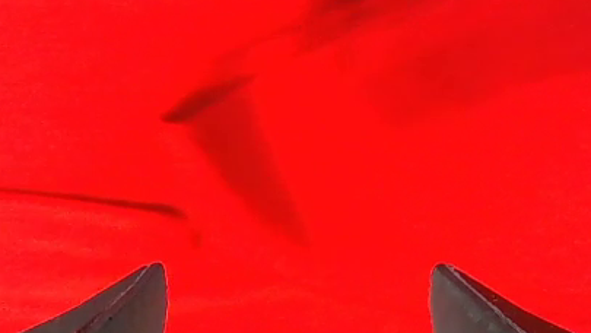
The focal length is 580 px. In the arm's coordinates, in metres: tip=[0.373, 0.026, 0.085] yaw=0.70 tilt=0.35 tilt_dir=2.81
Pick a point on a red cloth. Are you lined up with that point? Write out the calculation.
Red cloth: at (308, 76)
Going straight down, the gripper lands at: (337, 147)
Offset right in the image ≈ -0.011 m
Offset up in the image ≈ 0.026 m
Image right, in the arm's axes = (cos(yaw), sin(yaw)) = (cos(0.70), sin(0.70)) = (0.765, 0.644)
Image up, in the arm's axes = (-sin(yaw), cos(yaw)) = (-0.644, 0.765)
Move = offset right × image right + offset up × image up = -0.011 × (0.765, 0.644) + 0.026 × (-0.644, 0.765) = (-0.025, 0.013) m
New position = tip + move = (0.373, 0.026) + (-0.025, 0.013) = (0.348, 0.039) m
Distance to move = √((-0.025)² + 0.013²) = 0.028 m
Lined up (within 0.02 m)? 0.028 ≥ 0.02, so no
